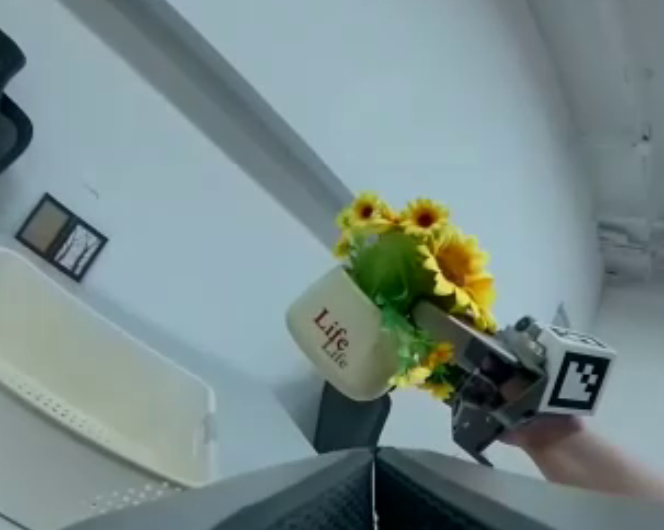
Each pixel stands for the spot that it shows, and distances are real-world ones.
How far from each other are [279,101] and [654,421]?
307.4 cm

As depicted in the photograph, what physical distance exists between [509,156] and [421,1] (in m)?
0.81

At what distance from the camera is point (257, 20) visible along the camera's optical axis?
32.05 inches

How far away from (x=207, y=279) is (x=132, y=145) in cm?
44.9

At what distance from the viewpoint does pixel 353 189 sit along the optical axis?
1.05m

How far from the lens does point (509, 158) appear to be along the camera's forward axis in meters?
1.43

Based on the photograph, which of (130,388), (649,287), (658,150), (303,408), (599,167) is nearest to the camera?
(130,388)

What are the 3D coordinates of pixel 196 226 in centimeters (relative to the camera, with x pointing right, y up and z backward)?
(-41.2, 11.9, -98.3)

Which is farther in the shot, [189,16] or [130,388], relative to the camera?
[189,16]

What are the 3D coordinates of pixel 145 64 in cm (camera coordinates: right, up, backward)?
(-53.5, 57.2, -82.3)

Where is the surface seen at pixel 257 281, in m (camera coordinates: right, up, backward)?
(-0.251, -0.053, -1.105)

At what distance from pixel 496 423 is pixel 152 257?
3.210ft

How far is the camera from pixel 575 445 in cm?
22.8

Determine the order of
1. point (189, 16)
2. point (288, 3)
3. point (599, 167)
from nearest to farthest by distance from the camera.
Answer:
point (189, 16) → point (288, 3) → point (599, 167)

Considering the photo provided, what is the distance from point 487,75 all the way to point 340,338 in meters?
1.52

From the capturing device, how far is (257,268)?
109.5 centimetres

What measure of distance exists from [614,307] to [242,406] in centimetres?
320.0

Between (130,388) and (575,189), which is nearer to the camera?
(130,388)

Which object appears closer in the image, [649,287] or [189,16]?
[189,16]

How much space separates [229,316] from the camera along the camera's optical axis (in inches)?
42.41

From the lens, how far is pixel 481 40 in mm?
1223

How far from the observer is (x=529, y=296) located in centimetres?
173.9

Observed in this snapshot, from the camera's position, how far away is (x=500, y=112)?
4.452 ft
